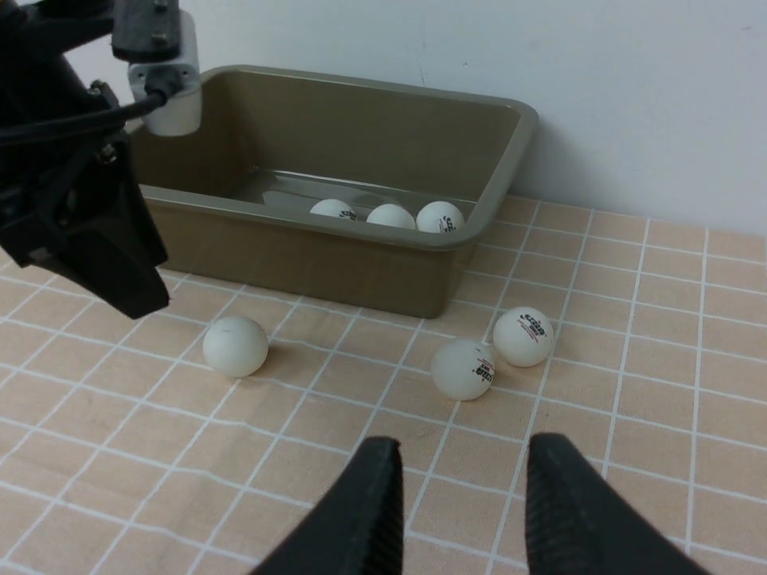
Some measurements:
The span of the ball at pixel x=233, y=338 from edge to edge is 0.04 m.
In this image, the depth of the ball at pixel x=233, y=338 is roughly 0.46 m.
